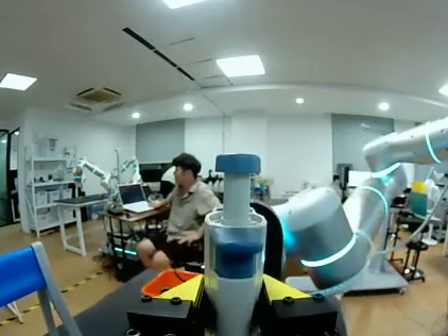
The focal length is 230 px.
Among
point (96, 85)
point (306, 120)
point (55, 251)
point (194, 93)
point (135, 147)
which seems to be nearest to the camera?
point (55, 251)

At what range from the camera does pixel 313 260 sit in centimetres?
31.7

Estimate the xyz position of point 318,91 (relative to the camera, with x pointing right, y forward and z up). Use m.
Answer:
(1.604, 3.473, 1.357)

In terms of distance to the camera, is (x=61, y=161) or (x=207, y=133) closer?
(x=61, y=161)

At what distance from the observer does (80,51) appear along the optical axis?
206.6 centimetres

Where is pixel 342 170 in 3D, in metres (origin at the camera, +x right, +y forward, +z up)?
(2.618, 4.520, -0.008)

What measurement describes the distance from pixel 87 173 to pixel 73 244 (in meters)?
2.303

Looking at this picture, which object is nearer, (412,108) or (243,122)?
(412,108)

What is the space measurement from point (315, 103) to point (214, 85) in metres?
2.096

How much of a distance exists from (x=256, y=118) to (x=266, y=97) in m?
1.122

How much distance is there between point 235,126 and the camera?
5.346 meters

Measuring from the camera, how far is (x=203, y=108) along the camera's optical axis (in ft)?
16.335

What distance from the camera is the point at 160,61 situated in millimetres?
2790

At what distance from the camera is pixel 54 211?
3539 mm

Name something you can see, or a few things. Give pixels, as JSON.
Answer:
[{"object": "pipette", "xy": [233, 277]}]

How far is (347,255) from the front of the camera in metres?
0.286

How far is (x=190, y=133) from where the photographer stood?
5713 millimetres

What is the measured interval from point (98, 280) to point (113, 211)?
799 mm
